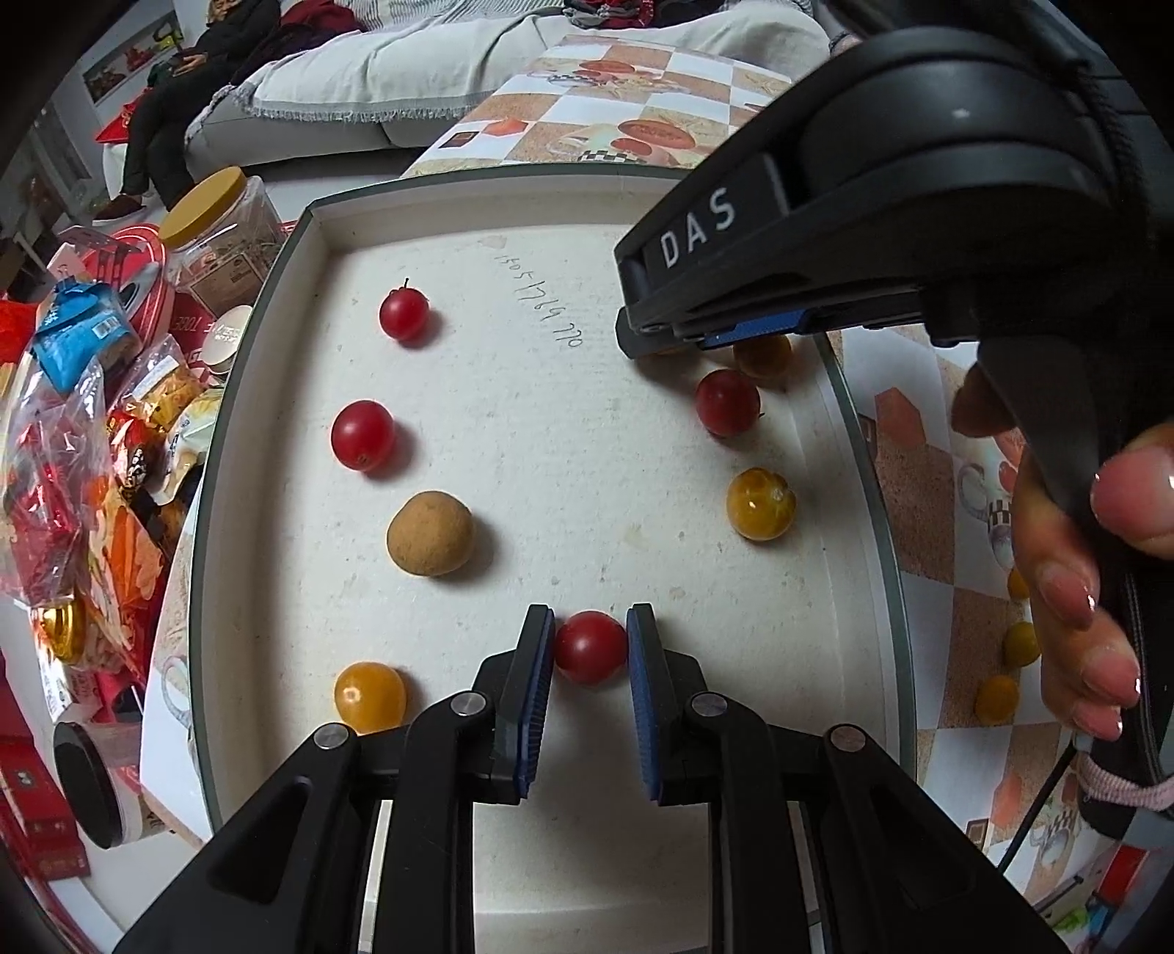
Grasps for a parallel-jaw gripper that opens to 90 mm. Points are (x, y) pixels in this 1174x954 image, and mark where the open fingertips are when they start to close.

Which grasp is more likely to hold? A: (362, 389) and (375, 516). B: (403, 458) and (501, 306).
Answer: A

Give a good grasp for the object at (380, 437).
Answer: [[324, 489], [421, 403]]

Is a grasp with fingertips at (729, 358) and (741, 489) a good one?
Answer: No

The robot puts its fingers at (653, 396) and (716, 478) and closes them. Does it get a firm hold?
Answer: No

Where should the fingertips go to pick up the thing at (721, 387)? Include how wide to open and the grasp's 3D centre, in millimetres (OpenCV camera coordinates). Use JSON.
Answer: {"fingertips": [[663, 397], [772, 430]], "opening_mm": 41, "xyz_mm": [45, -31, 153]}

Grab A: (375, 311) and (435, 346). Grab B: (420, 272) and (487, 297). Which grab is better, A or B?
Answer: A

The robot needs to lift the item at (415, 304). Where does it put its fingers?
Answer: [[360, 347], [459, 304]]

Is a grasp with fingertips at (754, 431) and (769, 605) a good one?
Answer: No

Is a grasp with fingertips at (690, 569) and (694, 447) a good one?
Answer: No

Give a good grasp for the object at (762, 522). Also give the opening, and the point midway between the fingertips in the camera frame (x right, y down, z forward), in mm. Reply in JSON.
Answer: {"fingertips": [[708, 459], [789, 569]], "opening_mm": 45, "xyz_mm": [51, 4, 141]}

